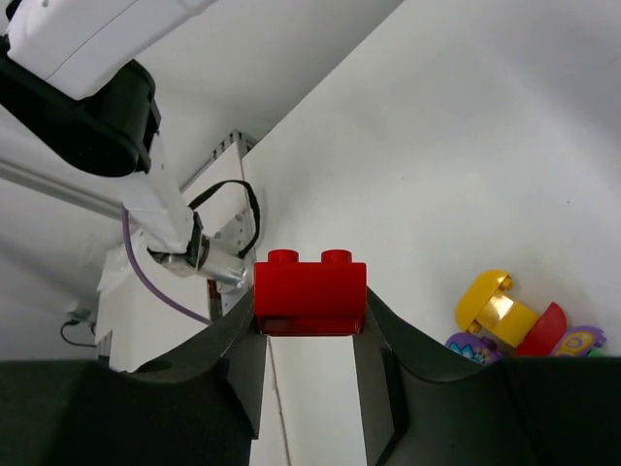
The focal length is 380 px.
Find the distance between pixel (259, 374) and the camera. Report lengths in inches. Its depth is about 4.7 inches.
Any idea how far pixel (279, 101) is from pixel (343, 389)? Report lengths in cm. ~61.2 centimetres
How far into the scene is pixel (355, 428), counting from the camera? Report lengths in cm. That's 42.1 centimetres.
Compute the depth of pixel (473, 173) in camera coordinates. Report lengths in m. Depth: 0.429 metres.
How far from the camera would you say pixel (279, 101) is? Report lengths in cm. I'd say 82.1 centimetres.
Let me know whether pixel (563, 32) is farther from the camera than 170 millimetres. Yes.
